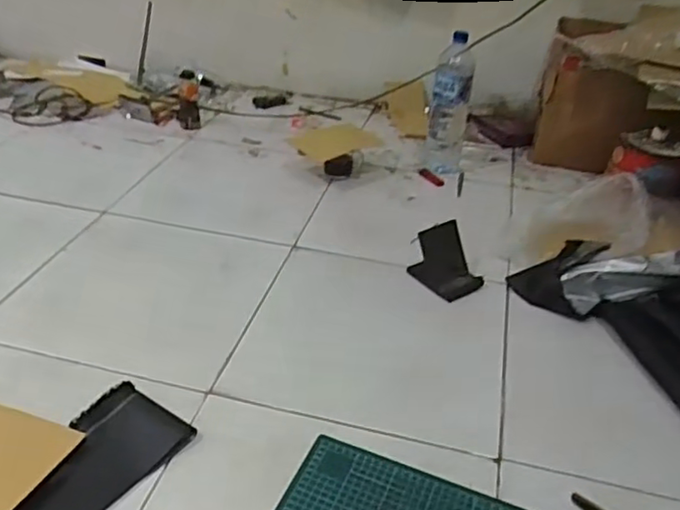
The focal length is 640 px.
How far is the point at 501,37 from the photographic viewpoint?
1907mm

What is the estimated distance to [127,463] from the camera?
2.543 ft

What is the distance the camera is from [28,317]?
110.4 centimetres

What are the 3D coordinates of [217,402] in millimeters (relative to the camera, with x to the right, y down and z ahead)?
(-167, 201, 872)

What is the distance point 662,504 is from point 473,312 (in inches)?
16.43

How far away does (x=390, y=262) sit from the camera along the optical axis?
1.173 m

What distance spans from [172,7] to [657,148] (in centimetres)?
139.3

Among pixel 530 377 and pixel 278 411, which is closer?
pixel 278 411

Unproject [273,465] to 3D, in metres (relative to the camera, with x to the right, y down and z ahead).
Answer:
(-0.082, 0.261, 0.792)

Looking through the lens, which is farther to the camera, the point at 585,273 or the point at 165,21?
the point at 165,21

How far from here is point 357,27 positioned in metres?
1.835

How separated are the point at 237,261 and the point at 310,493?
1.669 feet

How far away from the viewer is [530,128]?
5.735 feet

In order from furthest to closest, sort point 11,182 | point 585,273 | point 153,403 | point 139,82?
point 139,82, point 11,182, point 585,273, point 153,403

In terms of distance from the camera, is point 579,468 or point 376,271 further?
point 376,271

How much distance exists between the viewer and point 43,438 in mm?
775

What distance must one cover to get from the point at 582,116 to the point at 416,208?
464 millimetres

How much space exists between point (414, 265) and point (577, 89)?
2.121 ft

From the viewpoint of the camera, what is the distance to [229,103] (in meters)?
1.862

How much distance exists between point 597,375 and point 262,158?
2.992 ft

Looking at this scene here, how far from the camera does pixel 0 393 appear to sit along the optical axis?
0.887 meters

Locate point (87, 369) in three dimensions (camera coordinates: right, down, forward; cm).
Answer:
(-37.9, 17.2, 95.5)

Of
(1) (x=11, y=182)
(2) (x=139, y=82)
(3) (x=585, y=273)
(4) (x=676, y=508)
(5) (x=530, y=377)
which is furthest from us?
(2) (x=139, y=82)
